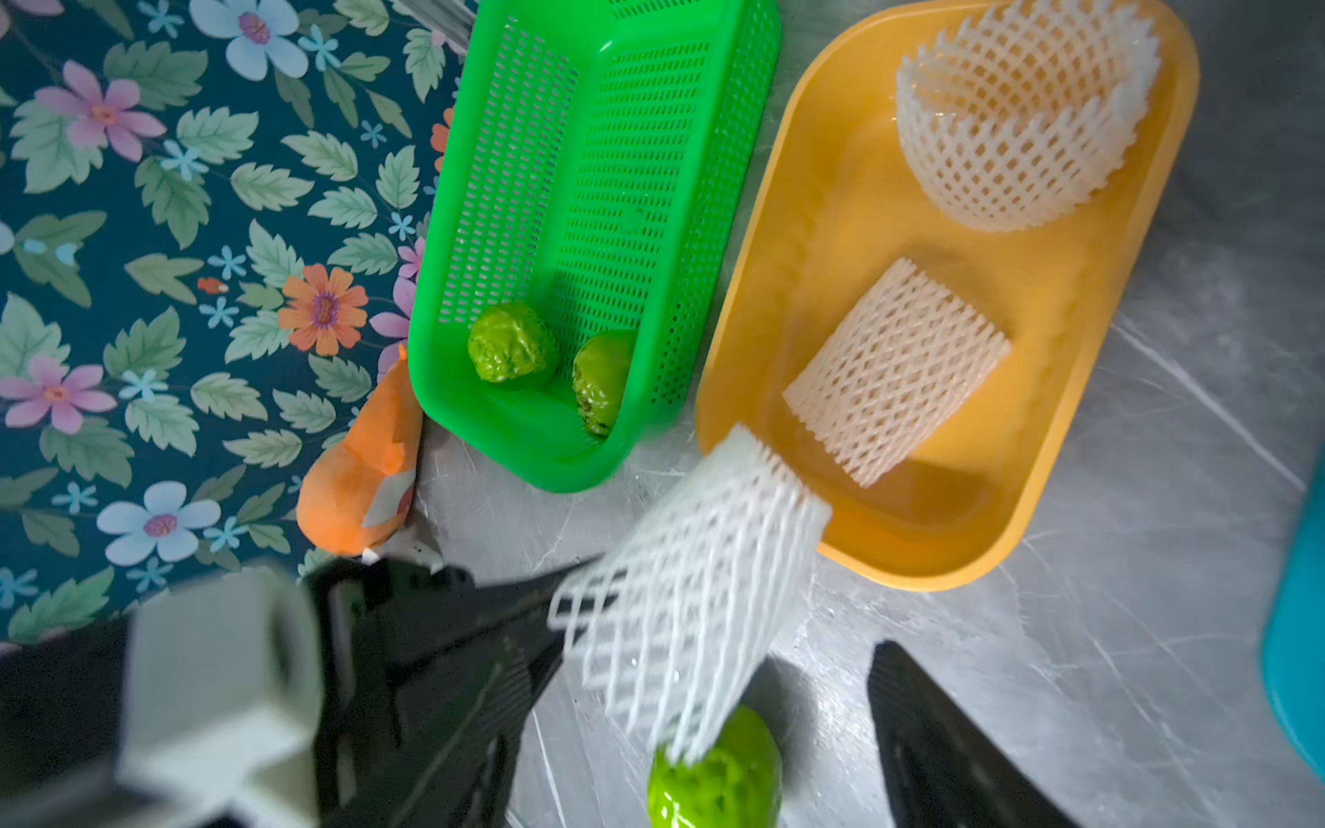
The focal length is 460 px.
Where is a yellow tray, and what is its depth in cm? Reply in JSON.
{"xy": [922, 530], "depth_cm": 25.0}
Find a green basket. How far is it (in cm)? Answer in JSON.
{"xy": [609, 107], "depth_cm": 42.0}
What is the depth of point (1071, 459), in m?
0.23
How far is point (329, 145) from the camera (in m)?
0.55
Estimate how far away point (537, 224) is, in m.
0.44
